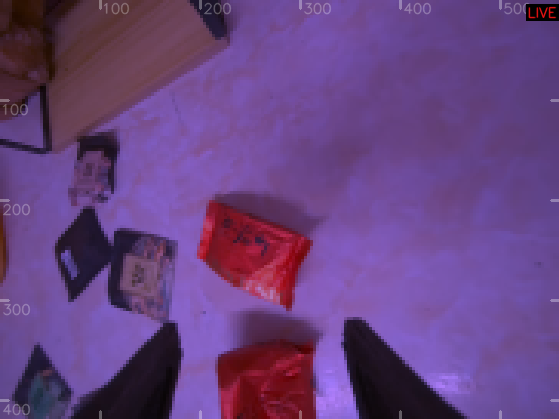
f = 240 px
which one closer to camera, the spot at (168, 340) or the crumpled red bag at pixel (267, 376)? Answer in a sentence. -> The spot at (168, 340) is nearer.
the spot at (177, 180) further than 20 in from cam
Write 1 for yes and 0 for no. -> 0
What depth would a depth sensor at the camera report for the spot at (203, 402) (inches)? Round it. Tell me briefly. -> Around 9 in.
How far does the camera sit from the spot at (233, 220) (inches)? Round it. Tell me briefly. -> Maybe 8 in.
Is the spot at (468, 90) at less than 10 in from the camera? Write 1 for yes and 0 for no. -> 1
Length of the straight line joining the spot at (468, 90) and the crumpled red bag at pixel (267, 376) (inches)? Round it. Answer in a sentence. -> I'd say 9 in.
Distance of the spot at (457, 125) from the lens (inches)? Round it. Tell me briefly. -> 7 in from the camera.
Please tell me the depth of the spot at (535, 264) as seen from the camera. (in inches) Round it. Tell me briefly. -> Somewhere near 6 in.
